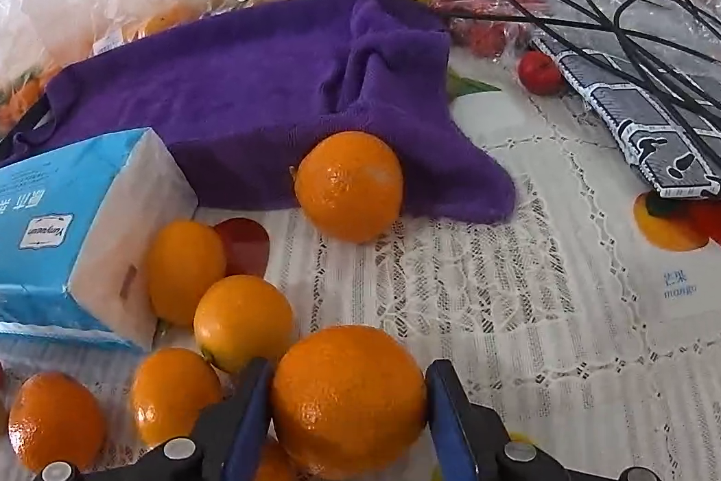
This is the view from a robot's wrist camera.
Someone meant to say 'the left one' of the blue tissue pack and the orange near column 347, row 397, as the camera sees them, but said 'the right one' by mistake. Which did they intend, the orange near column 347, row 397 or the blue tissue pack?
The blue tissue pack
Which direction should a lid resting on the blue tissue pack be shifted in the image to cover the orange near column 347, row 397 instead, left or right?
Right
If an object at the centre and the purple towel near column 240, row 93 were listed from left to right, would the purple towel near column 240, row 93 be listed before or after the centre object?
Before
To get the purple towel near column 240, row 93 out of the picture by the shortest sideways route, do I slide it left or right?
Left
